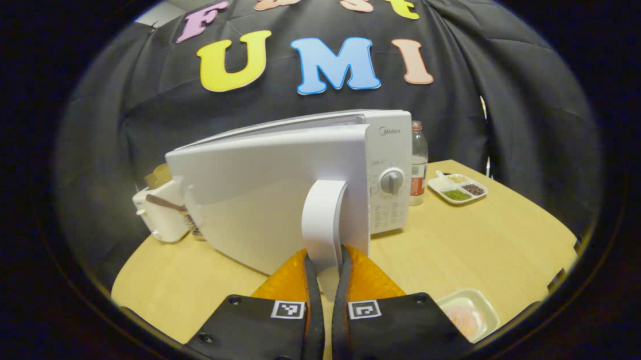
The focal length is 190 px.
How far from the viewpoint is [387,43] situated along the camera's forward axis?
610 millimetres

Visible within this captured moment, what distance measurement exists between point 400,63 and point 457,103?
15.40 inches

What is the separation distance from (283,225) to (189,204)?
21.6 cm

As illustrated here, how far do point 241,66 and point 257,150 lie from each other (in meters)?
0.777

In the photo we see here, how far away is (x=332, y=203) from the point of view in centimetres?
10.7

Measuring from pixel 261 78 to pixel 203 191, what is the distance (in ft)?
2.258

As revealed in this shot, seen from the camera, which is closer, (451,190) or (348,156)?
(348,156)

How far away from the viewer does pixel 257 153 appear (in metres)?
0.133

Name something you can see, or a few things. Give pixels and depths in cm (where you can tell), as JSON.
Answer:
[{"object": "wooden table", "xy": [495, 245]}, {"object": "white microwave", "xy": [388, 152], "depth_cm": 26.6}, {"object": "clear bottle", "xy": [418, 160]}, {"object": "white appliance", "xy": [159, 215]}]

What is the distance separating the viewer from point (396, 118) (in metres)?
0.243

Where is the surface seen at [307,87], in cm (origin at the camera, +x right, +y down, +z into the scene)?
(-5.9, -45.6, 70.7)

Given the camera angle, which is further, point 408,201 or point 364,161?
point 408,201

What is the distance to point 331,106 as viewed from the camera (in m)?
0.757

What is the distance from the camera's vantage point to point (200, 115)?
0.631m

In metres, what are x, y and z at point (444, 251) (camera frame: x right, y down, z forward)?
(0.237, 0.161, 0.269)

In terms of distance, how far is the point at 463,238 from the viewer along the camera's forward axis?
279 millimetres

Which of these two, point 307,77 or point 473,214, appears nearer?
point 473,214

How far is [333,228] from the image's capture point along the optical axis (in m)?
0.105
